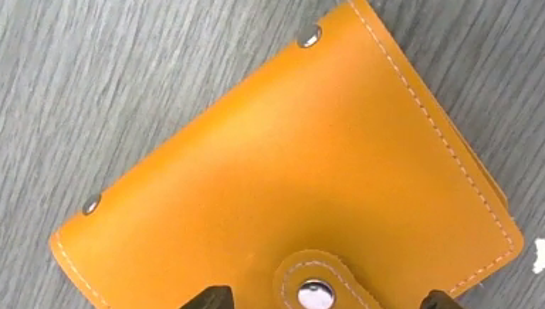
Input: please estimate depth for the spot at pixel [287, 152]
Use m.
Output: 0.147 meters.
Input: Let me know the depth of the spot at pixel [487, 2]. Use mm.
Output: 157 millimeters.
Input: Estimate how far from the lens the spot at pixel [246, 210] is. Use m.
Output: 0.150 meters.
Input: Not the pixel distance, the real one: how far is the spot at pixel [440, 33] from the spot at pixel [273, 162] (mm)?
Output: 56 millimeters.
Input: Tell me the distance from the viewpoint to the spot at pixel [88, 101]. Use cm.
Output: 17.2 centimeters.
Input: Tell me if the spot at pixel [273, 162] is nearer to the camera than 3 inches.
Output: No.
